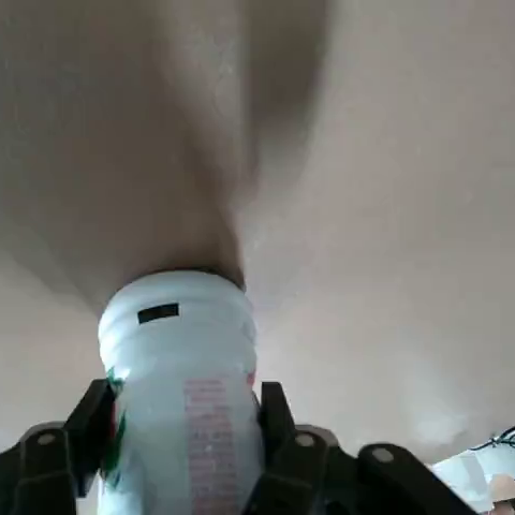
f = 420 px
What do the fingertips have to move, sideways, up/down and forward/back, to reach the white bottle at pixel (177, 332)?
0.1 inches left, 1.2 inches up and 0.6 inches back to reach the white bottle.
